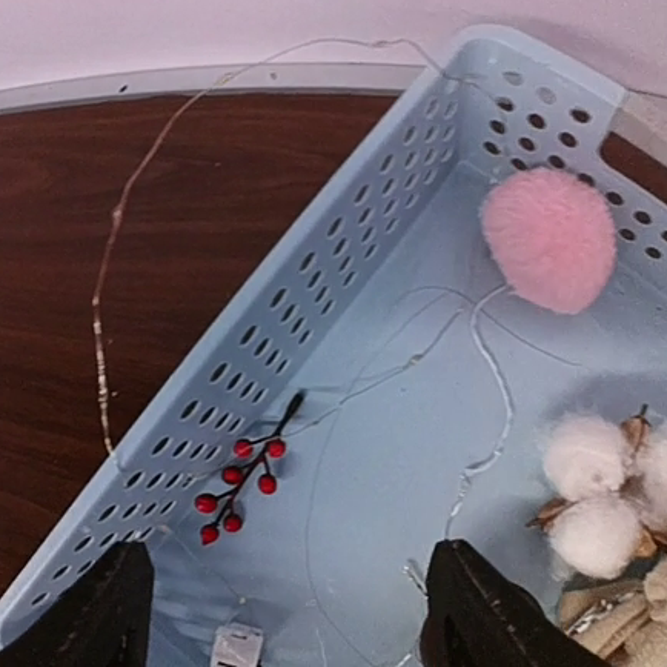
In the camera's view, which way, left or right, should the pink ball near [547, 228] be pushed to move it away from the gripper?
[a] left
[b] right
Answer:
b
If this photo were printed mirror-reversed across a two-page spread, which page would the pink ball near [547, 228] be on, right or left?
[a] right
[b] left
Answer:
b
If a level laser beam moves downward across the image from its top, which of the pink ball near [547, 228] or the red berry sprig near [220, 506] does it cross first?
[a] the pink ball
[b] the red berry sprig
Answer:
a
If y counts upward from the bottom of the image, does min(y of the pink ball near [547, 228], y of the red berry sprig near [220, 506]) equal the y of the pink ball near [547, 228]?
[a] yes
[b] no
Answer:
b
